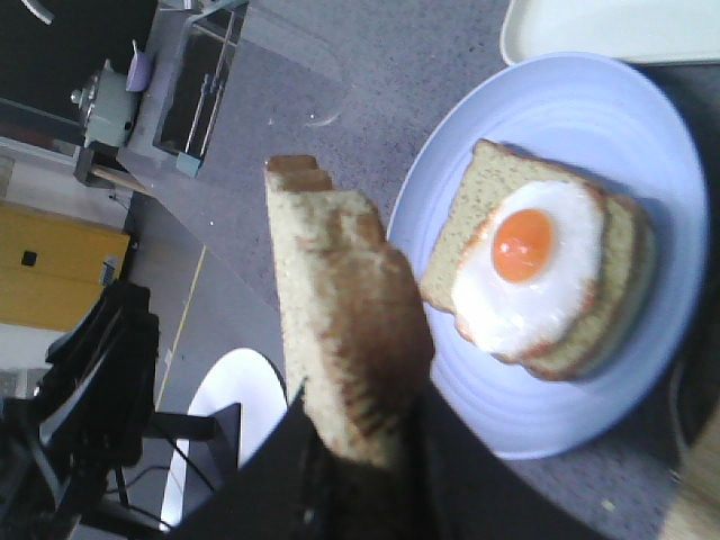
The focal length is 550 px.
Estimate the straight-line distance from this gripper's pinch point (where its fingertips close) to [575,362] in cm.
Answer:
17.9

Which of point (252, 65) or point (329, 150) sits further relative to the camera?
point (252, 65)

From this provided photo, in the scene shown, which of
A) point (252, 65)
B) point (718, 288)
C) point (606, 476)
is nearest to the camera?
point (718, 288)

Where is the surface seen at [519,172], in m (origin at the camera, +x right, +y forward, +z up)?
(0.092, 0.315, 0.048)

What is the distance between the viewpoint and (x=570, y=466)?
0.906ft

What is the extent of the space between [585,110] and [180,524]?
0.308 metres

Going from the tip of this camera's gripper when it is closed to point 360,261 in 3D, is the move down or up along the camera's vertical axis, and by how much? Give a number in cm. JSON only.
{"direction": "up", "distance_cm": 3.1}

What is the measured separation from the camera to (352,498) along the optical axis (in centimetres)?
8.2

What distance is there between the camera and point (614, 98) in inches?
11.31

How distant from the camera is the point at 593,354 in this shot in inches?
10.34

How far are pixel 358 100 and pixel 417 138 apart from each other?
124mm

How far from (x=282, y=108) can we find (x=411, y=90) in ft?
0.919

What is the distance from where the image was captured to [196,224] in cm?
92.8

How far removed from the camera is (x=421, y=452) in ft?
0.269

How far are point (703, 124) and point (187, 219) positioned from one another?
854mm

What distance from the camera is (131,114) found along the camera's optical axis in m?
1.845

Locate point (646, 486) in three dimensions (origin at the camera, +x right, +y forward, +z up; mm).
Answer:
(128, 246, -101)

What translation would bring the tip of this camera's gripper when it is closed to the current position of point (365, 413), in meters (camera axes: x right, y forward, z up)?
(-0.002, -0.037, 0.009)

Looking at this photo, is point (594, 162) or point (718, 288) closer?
point (718, 288)

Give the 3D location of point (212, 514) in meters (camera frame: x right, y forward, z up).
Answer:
(-0.017, 0.067, -0.031)

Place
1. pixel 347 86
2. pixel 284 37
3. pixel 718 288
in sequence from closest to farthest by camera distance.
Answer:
1. pixel 718 288
2. pixel 347 86
3. pixel 284 37

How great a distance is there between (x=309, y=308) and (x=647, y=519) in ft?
0.767

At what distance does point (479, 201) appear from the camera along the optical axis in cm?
33.5

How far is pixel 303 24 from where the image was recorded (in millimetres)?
716

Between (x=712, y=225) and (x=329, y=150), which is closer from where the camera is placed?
(x=712, y=225)

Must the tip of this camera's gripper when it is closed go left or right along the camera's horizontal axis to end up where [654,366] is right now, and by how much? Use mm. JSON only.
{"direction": "right", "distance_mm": 128}

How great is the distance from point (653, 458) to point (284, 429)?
0.222m
